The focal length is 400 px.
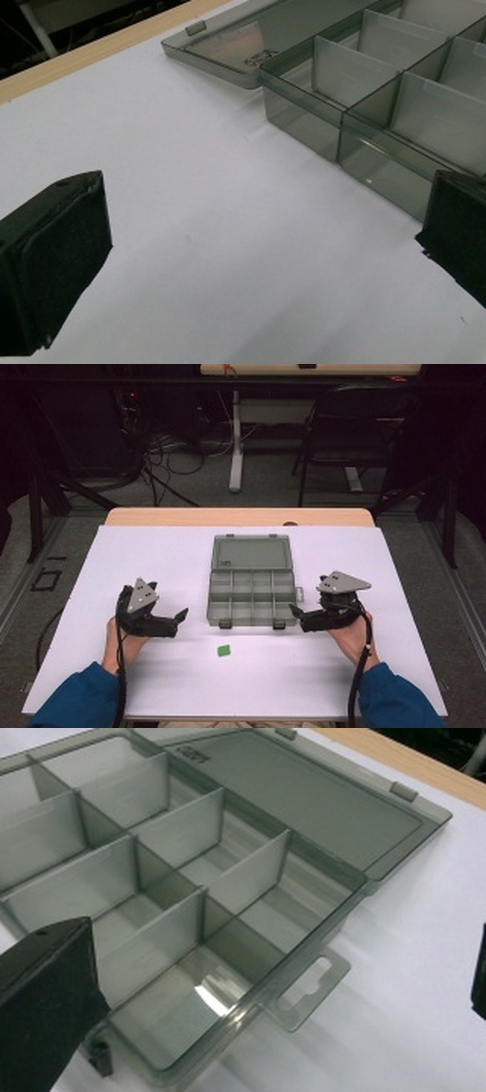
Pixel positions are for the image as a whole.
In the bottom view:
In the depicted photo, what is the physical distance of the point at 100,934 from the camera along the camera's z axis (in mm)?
204

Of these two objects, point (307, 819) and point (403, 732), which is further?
point (403, 732)

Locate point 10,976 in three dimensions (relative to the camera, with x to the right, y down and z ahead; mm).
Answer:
(-38, 11, 66)

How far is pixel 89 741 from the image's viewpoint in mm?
254

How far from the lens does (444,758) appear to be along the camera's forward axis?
168.7cm

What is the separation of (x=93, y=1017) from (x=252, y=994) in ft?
0.224

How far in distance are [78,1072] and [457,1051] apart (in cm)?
16.6

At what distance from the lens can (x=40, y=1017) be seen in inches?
2.74

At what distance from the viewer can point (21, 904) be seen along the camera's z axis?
6.59 inches

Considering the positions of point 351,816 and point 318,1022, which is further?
point 351,816

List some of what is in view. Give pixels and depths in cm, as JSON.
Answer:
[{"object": "box", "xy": [137, 873], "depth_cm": 21.2}]

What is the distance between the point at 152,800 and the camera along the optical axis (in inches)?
10.22

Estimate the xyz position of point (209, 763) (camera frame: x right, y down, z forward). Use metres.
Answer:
(-0.025, -0.111, 0.304)

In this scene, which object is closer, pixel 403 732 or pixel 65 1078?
pixel 65 1078

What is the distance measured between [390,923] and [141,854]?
14.3cm

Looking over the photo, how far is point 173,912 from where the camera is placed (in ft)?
0.545

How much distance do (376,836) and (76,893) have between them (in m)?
0.196

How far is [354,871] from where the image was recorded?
193mm
